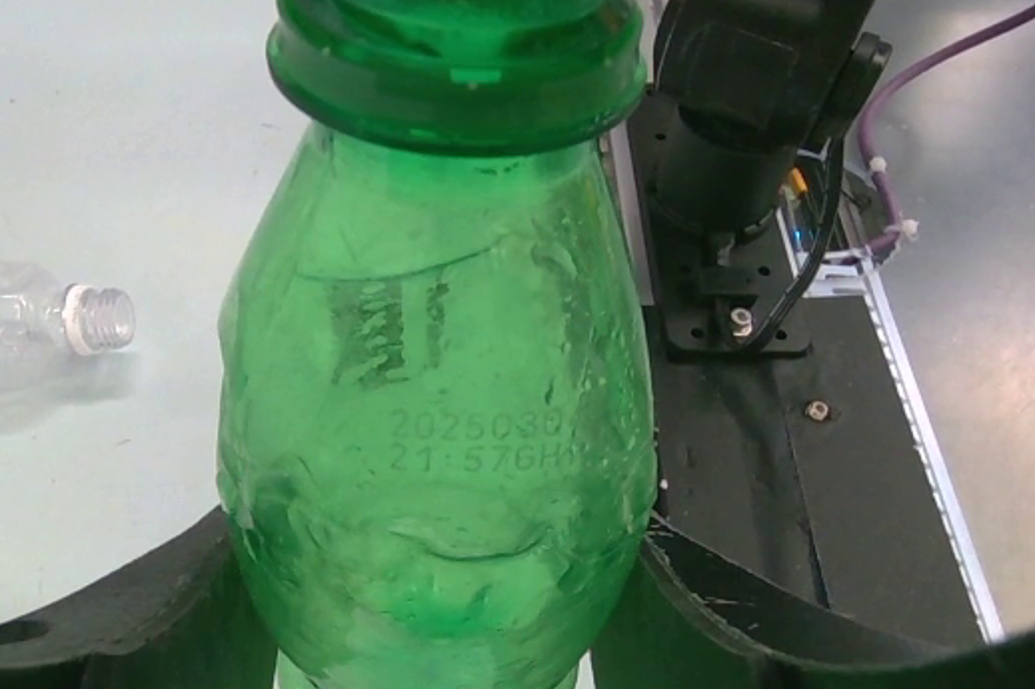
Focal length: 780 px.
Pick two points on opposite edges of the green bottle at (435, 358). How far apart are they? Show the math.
Actual size ≈ 5.1 cm
Edges: (225, 358), (646, 359)
Size in pixels = sqrt((646 - 225)^2 + (359 - 358)^2) = 421 px
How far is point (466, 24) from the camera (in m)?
0.065
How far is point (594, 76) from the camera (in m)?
0.071
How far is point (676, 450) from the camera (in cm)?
34.8
